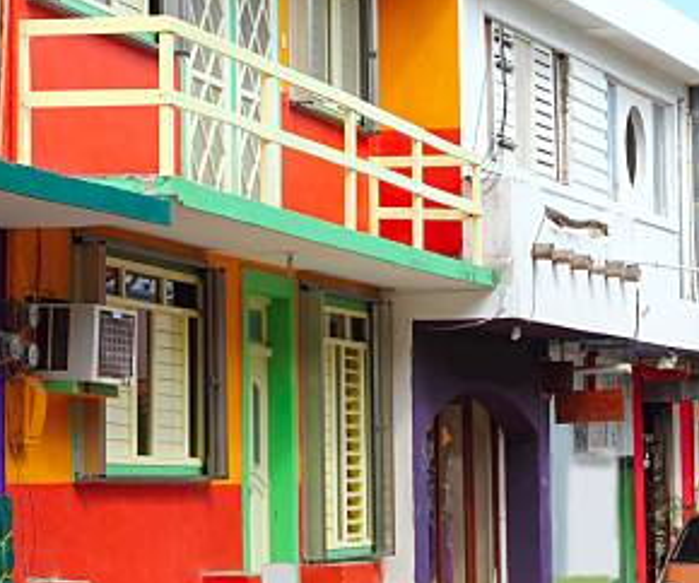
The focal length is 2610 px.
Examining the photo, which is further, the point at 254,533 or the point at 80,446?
the point at 254,533

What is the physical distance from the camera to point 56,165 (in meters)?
16.1

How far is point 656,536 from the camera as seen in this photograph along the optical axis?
106ft

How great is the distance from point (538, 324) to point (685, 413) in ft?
34.5

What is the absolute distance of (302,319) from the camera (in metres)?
21.3

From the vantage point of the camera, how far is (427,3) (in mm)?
23303

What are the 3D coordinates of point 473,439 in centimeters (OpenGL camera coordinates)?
(128, -153, -2696)

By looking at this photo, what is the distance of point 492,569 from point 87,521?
34.4ft

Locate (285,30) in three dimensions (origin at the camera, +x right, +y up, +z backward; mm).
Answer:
(-516, 2112, -21099)

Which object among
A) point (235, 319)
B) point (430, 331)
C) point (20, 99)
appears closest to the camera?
point (20, 99)

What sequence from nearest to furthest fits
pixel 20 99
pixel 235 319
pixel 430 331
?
pixel 20 99 < pixel 235 319 < pixel 430 331

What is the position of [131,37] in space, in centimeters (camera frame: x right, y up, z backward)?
(-147, 171, -1760)

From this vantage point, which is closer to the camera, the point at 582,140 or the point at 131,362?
the point at 131,362

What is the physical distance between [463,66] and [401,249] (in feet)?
11.4

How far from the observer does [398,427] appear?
913 inches

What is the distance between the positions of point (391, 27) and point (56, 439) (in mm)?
7839

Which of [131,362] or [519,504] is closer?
[131,362]

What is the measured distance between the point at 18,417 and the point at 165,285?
2703 mm

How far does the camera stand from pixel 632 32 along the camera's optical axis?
88.4 ft

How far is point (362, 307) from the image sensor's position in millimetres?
22470

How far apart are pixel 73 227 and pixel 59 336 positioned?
72 centimetres

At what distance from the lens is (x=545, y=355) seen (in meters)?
26.6

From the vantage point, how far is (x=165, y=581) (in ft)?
59.8
